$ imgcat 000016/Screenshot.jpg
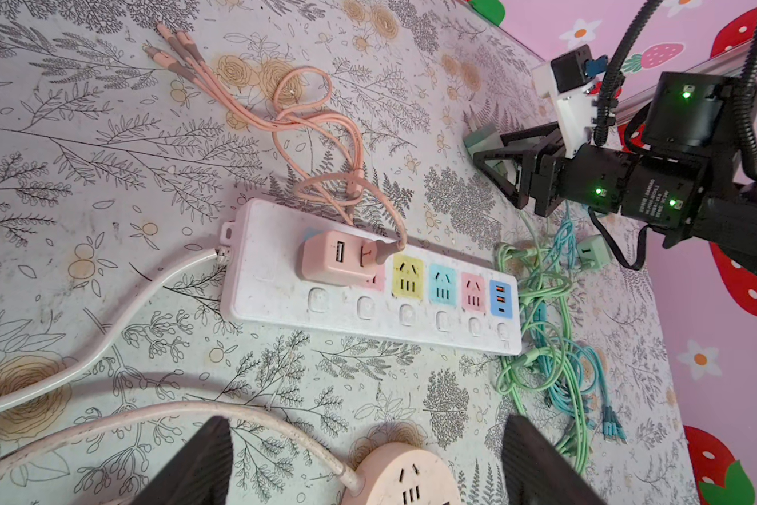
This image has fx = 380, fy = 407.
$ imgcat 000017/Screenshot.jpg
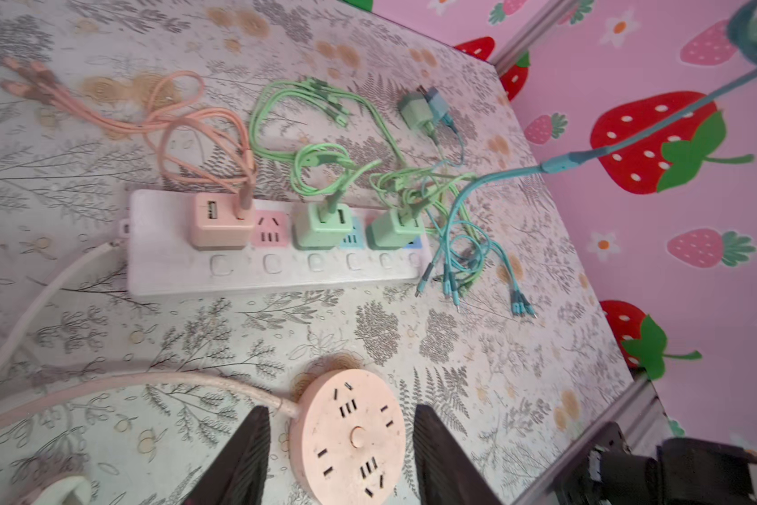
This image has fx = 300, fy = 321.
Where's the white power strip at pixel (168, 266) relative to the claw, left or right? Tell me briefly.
Confirmed: left.
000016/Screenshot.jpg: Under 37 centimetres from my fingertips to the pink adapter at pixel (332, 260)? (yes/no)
yes
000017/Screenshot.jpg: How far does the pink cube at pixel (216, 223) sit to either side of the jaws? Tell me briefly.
Should be 8.3 centimetres left.
